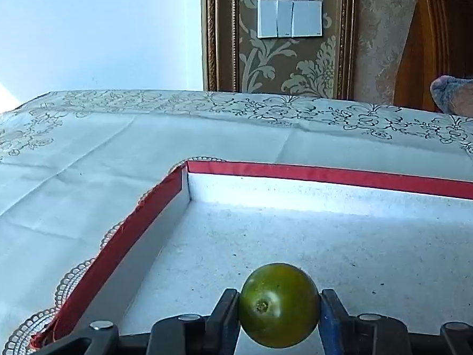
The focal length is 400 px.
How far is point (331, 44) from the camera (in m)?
0.958
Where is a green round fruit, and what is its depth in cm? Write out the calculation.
Location: (278, 301)
Endpoints: (279, 263), (279, 347)
Span in the image = 347 - 263 = 84 px
Physical span ≈ 3.2 cm
Distance from the camera = focal length · physical span / span in the image = 400 · 3.2 / 84 = 15.2 cm
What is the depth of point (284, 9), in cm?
84.2
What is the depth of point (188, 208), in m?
0.305
